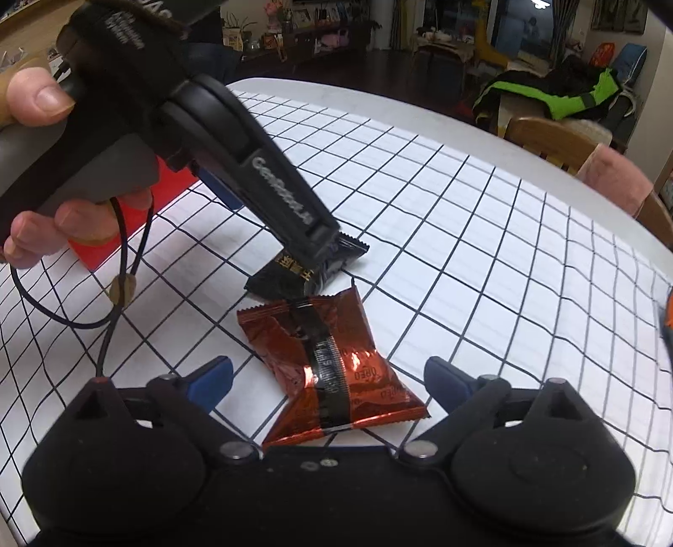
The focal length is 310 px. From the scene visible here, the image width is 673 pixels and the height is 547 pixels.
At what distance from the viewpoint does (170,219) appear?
29.4 cm

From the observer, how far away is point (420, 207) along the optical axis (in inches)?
11.91

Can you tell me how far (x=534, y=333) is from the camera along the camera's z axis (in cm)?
21.9

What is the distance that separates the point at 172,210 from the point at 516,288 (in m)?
0.35

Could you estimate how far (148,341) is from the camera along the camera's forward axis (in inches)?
8.54

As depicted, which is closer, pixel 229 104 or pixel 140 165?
pixel 229 104

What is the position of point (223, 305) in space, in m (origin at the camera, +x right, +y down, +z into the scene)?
(-0.082, 0.014, 0.236)

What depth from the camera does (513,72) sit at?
119.4cm

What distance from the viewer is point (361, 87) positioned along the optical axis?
7.709 ft

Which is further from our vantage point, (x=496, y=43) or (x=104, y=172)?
(x=496, y=43)

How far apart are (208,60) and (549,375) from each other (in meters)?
1.32

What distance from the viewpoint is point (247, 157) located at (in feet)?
0.31

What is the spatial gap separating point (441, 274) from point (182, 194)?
0.28 metres

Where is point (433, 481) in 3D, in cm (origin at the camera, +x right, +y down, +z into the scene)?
(2.0, 3.6, 4.8)

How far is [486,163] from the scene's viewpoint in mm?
362

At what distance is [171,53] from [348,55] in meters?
4.13

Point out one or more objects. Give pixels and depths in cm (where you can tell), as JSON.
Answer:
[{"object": "checked tablecloth", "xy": [484, 253], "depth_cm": 26.8}, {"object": "red box", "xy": [129, 217]}, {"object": "black snack packet", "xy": [311, 269]}, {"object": "red foil snack packet", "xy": [328, 362]}]

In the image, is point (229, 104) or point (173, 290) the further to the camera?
point (173, 290)
